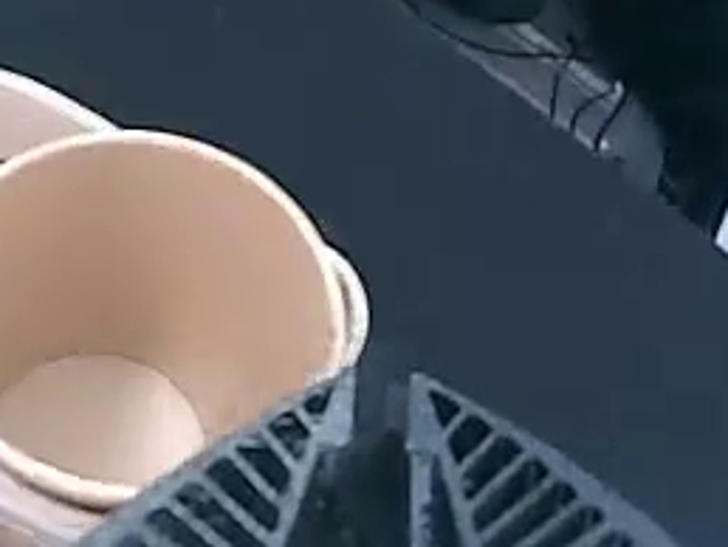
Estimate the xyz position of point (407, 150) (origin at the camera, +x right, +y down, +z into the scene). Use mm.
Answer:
(16, -46, 475)

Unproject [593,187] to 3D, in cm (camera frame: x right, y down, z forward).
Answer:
(9.0, -3.4, 49.7)

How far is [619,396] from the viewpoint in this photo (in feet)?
1.52

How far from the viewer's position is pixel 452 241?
1.528 ft

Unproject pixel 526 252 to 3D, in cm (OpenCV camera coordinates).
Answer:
(6.0, -0.8, 47.5)

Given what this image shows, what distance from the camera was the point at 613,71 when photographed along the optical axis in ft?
4.58

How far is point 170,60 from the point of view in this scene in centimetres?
45.6

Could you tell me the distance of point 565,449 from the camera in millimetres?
448

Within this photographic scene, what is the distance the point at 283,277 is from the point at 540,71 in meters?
1.15

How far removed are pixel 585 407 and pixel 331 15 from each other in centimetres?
17.5

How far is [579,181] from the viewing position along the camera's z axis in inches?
19.48

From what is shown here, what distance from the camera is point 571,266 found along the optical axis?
479 mm

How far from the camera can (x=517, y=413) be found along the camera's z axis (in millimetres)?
448

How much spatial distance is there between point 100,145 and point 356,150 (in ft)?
0.71

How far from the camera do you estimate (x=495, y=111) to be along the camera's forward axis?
1.622 feet
